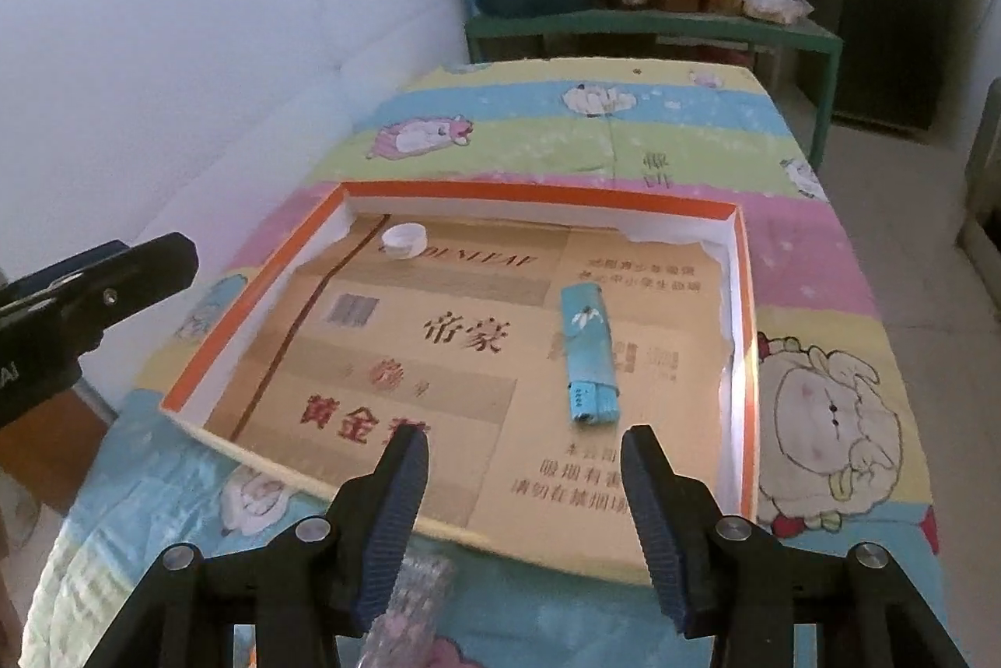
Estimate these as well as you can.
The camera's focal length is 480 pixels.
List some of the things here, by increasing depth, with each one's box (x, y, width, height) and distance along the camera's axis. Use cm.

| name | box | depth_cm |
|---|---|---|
| blue folded packet | [561, 283, 58, 141] | 22.0 |
| white bottle cap | [381, 223, 47, 36] | 32.1 |
| green table | [465, 9, 377, 161] | 74.6 |

